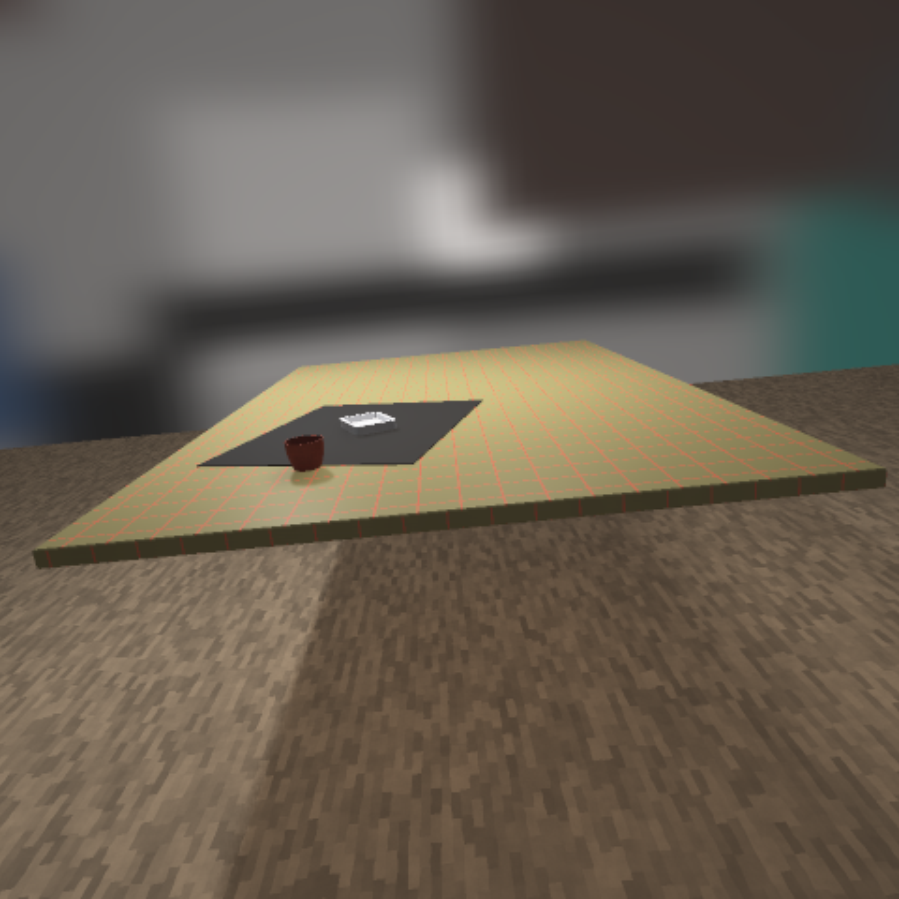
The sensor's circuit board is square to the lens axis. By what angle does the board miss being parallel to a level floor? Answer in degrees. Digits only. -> 75
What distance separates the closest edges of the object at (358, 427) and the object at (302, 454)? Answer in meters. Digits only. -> 0.181
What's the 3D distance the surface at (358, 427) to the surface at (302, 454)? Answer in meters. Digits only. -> 0.243
